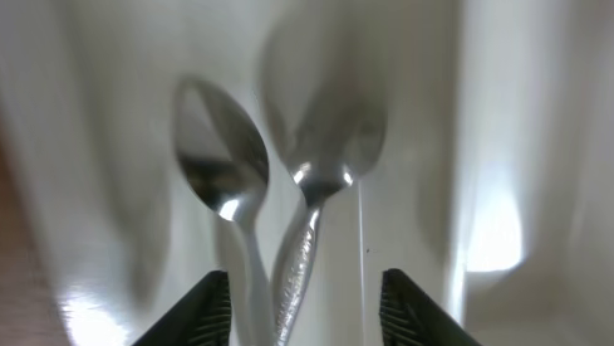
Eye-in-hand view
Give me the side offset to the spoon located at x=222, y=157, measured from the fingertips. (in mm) left: 27
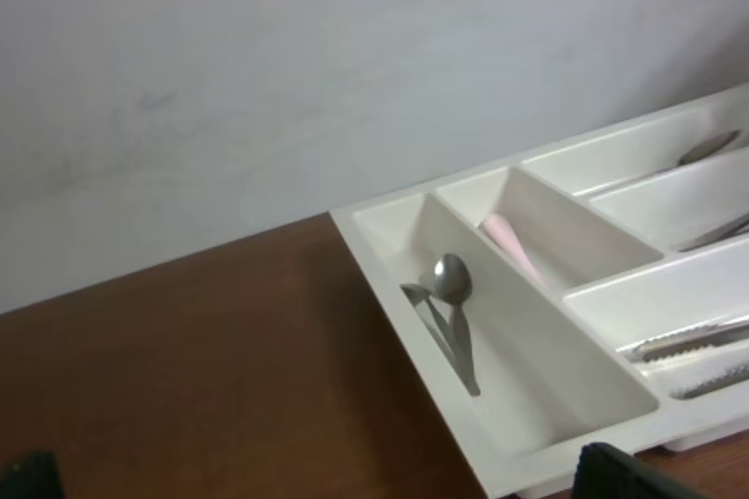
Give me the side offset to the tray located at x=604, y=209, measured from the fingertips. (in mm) right: 218
